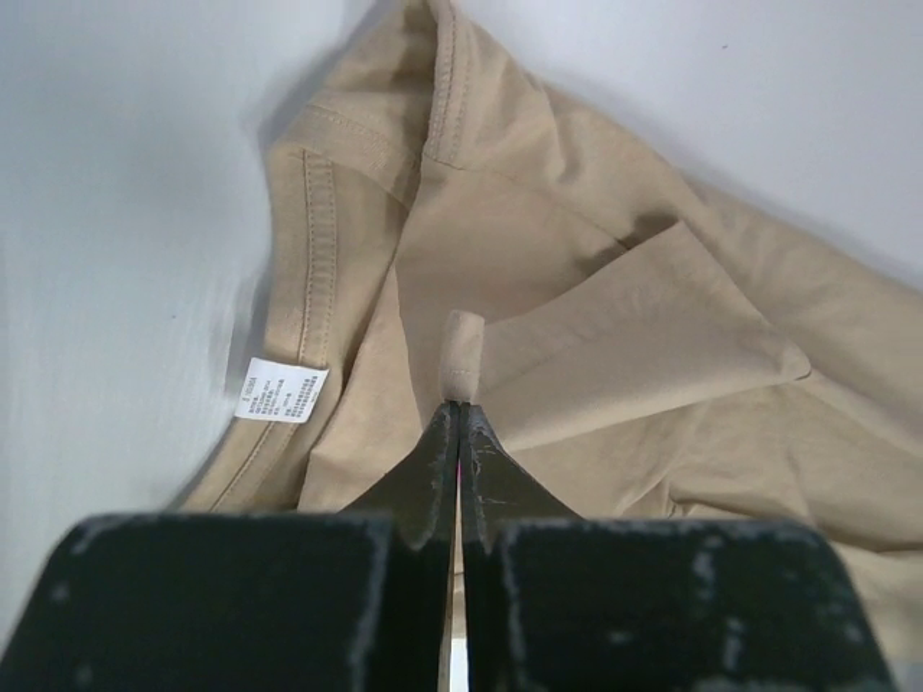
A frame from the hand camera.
1. Which half of the photo could be discarded by mistake without losing the small white printed label @ 280,392, left or right?
right
2. Which image direction, right or left, takes a centred tool toward the tan cloth @ 694,361?
right
